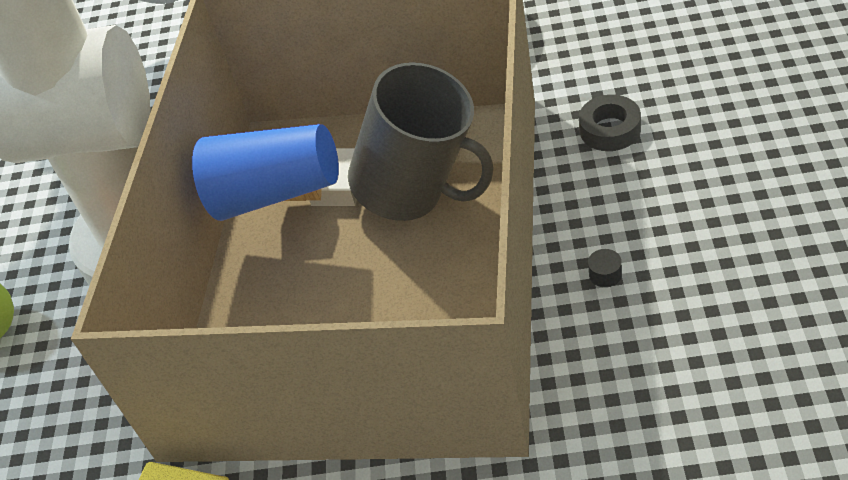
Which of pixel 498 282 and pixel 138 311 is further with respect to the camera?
pixel 138 311

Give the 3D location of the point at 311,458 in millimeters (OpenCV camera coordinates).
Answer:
(-88, 171, 850)

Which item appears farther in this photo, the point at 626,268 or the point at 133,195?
the point at 626,268

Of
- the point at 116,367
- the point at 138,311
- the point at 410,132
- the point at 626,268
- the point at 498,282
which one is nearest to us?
the point at 498,282

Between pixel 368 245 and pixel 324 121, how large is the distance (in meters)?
0.183

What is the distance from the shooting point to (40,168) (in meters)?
1.139

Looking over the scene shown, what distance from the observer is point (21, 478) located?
886mm

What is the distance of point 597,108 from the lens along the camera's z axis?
1032mm

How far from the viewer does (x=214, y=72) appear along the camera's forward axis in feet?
3.384

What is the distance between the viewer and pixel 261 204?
0.932 metres

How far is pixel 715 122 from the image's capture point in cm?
102.0

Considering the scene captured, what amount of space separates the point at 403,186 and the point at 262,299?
0.162 m

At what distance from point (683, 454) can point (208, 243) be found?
1.513 feet

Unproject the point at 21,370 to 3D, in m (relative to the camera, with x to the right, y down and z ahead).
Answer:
(-0.356, 0.116, 0.962)

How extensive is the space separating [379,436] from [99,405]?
264mm

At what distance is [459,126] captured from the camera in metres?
0.958

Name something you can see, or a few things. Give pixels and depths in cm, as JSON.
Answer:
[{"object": "mug", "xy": [404, 160], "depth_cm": 91.7}, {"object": "cup", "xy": [262, 168], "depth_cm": 90.8}]

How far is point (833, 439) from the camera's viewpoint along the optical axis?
79.0 centimetres
